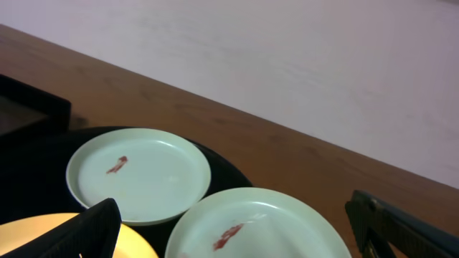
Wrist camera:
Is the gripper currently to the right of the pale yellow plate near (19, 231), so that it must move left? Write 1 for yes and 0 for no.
1
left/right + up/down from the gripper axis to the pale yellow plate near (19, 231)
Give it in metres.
left: 0.186 metres, down: 0.099 metres
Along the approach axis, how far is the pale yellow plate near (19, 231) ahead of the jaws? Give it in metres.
about 0.076 metres
